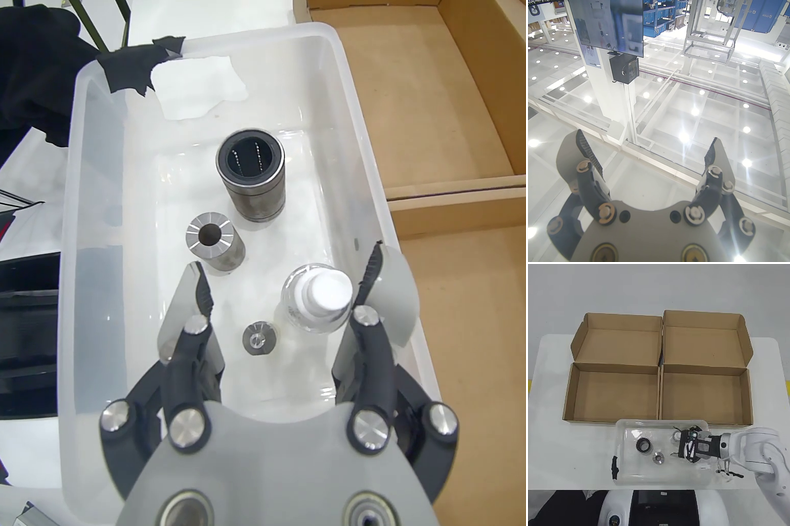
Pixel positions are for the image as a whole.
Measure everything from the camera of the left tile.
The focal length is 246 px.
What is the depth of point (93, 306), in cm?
15.0
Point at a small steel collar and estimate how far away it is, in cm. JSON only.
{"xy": [258, 338], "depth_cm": 17.2}
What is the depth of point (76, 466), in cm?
11.2
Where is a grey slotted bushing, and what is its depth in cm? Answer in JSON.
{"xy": [215, 240], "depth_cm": 19.9}
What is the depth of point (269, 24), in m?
0.304
